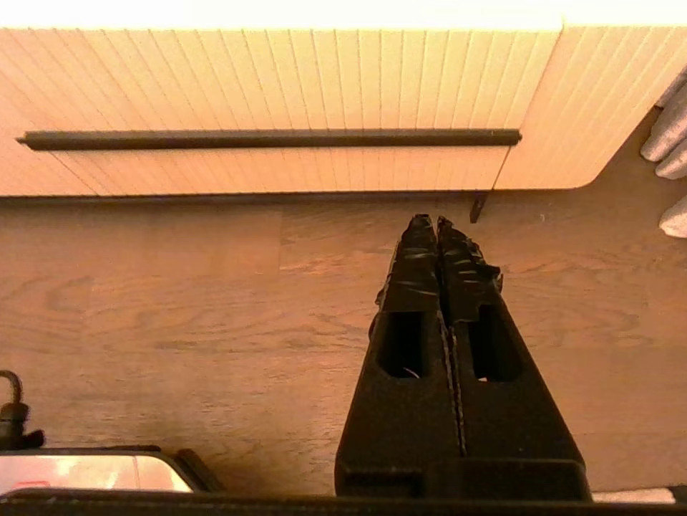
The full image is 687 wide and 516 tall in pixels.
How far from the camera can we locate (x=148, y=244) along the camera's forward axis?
843mm

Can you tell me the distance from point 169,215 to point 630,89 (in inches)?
29.29

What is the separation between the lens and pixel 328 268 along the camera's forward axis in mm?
794

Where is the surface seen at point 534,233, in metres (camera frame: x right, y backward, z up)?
(0.339, -0.781, 0.042)

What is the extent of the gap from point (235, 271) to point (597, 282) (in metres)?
0.616

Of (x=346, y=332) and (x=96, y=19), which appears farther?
(x=346, y=332)

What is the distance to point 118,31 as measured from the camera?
44.3 cm

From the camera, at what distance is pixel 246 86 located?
0.501 metres

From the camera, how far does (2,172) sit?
2.240 ft

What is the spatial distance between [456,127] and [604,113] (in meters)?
0.174

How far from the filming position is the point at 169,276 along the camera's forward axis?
0.815m

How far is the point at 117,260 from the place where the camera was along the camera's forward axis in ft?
2.742

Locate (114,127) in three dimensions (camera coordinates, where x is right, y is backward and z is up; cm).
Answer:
(-27.1, -57.8, 15.5)

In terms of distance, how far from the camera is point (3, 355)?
0.785 meters

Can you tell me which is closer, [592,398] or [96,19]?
[96,19]

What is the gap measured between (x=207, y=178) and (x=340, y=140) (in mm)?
224

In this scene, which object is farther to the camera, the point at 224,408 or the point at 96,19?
the point at 224,408

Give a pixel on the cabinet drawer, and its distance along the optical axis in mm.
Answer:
(267, 108), 534 mm
